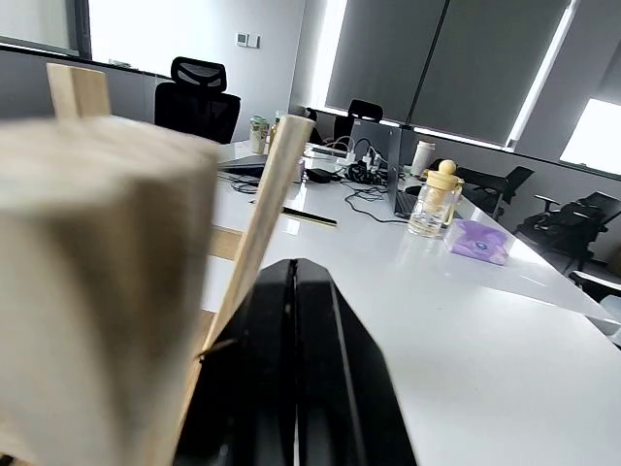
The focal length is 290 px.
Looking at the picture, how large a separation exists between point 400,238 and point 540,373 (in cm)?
39.7

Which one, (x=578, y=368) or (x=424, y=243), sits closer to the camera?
(x=578, y=368)

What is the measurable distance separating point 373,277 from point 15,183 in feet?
1.599

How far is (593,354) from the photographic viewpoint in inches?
16.85

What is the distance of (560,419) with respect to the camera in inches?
12.10

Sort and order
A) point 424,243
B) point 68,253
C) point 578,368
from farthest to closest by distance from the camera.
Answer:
point 424,243 > point 578,368 > point 68,253

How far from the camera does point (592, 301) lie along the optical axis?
60.2 cm

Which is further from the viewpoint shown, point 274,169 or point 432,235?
point 432,235

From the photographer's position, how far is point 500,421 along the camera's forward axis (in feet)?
0.957

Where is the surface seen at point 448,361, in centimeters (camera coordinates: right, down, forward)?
(17.7, 13.4, 35.5)

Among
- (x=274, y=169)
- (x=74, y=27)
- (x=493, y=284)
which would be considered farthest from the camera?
(x=74, y=27)

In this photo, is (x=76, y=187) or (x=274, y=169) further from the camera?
(x=274, y=169)

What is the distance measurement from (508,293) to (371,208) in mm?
434

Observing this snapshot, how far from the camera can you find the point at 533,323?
0.476 m

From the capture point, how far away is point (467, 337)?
0.407 m

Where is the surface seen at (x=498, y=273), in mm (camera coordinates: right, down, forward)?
(429, 51, 642)

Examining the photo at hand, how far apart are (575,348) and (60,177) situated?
61.6 centimetres

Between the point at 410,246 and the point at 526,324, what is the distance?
0.271 meters

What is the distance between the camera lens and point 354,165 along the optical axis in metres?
1.172

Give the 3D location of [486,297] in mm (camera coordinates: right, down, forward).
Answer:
(331, 85, 526)

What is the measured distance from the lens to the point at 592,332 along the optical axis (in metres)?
0.490

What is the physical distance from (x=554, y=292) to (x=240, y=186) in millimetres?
764

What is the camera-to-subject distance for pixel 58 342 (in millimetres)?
69
